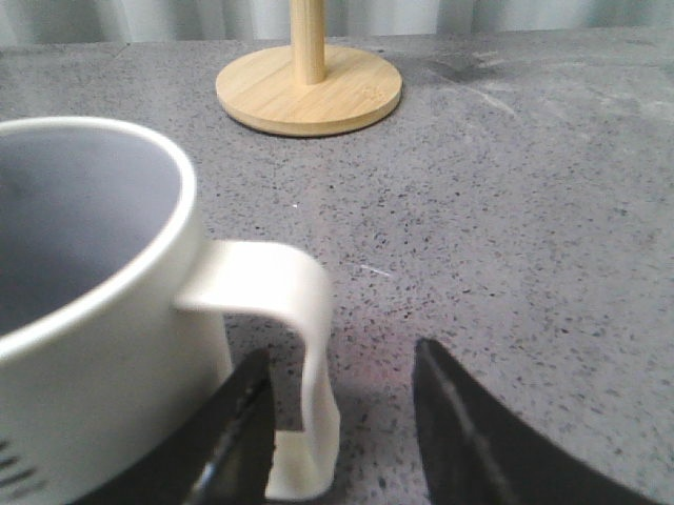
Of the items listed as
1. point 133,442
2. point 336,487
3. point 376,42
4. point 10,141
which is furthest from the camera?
point 376,42

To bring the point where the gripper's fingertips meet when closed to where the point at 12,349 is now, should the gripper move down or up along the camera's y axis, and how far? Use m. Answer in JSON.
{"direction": "up", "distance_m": 0.017}

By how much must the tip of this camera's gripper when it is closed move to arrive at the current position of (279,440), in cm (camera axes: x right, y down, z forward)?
(-1.8, 2.4, 2.9)

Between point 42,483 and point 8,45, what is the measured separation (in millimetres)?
518

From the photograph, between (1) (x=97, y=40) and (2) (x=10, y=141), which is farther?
(1) (x=97, y=40)

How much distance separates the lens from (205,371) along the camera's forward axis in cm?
10.7

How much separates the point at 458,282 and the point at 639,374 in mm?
69

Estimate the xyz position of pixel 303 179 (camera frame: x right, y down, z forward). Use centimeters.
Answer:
(-2.0, -3.3, 27.4)

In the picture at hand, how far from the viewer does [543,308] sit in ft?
0.643

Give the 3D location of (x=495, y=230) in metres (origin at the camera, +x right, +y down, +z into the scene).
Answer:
(0.070, -0.005, 0.235)

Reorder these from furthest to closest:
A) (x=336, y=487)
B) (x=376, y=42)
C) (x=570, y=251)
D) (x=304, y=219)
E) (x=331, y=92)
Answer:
(x=376, y=42) > (x=331, y=92) > (x=304, y=219) > (x=570, y=251) > (x=336, y=487)

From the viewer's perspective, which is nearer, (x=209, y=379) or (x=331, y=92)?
(x=209, y=379)

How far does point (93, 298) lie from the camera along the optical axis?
76mm

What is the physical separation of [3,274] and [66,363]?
0.064m

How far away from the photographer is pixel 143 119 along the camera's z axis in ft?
1.126

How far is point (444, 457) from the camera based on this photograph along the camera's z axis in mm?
91

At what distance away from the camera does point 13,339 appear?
2.75 inches

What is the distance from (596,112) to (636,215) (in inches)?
4.40

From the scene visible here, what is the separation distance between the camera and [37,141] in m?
0.116

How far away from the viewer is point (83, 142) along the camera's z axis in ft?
0.383

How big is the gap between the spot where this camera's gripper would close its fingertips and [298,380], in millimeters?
59

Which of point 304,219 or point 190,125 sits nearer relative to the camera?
point 304,219

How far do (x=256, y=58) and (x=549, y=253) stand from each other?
263mm

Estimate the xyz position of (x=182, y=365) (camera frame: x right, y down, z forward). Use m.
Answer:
(-0.030, 0.023, 0.097)

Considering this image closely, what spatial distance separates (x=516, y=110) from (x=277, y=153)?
155 millimetres

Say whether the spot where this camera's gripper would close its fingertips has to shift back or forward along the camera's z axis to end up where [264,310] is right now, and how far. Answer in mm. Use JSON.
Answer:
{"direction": "back", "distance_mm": 30}

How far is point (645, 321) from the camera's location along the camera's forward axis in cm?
18.9
